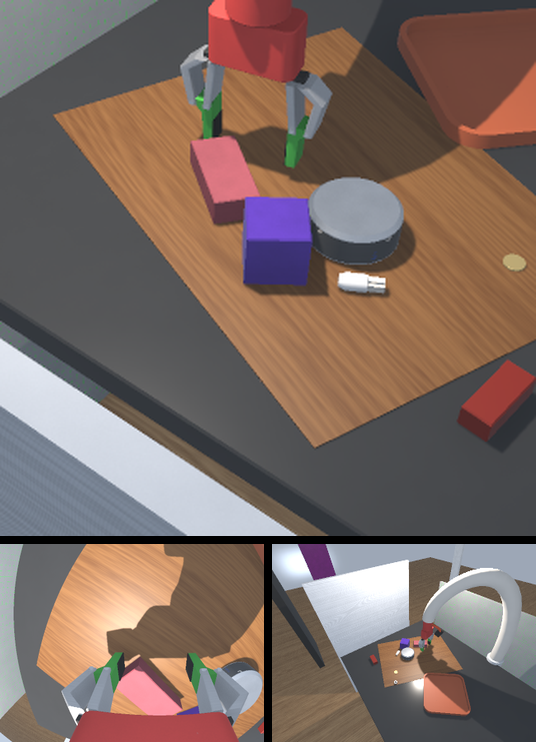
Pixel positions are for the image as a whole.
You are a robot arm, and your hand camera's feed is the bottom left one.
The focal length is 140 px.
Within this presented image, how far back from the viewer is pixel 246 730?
0.691ft

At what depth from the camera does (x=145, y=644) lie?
174 millimetres

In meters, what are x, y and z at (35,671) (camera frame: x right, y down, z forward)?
(-0.181, 0.051, 0.220)

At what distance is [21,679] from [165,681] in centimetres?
45.7

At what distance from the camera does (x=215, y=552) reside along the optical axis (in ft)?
0.408

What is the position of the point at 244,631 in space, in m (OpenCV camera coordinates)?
(0.150, -0.016, 0.149)

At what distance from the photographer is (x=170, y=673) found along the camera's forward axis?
0.598ft

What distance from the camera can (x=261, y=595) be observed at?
0.128m

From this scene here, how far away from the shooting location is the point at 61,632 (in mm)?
185

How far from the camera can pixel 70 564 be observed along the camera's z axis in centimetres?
15.5

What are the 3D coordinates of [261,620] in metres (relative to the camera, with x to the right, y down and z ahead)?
(0.180, -0.032, 0.139)

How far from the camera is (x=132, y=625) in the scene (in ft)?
0.553

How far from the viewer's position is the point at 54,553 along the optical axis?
152mm
